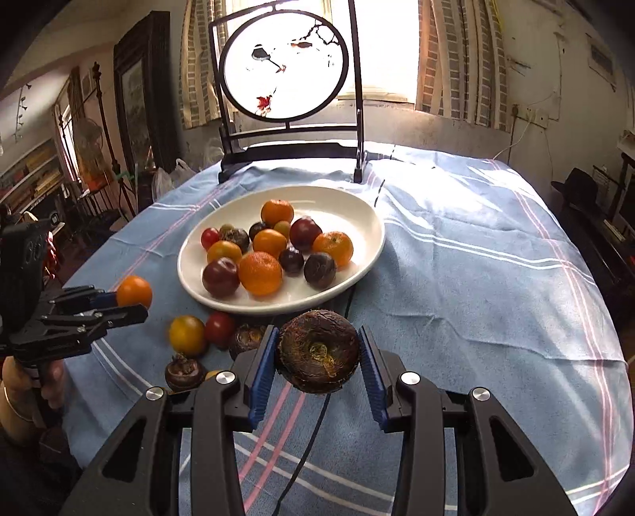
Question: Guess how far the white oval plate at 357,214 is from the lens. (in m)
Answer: 0.326

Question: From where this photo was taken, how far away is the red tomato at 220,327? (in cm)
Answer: 19.6

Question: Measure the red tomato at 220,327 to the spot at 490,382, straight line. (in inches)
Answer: 9.4

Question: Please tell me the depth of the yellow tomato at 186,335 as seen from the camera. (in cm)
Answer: 18.5

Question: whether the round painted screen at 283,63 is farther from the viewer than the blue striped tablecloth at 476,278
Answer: Yes

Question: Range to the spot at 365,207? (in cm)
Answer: 31.8

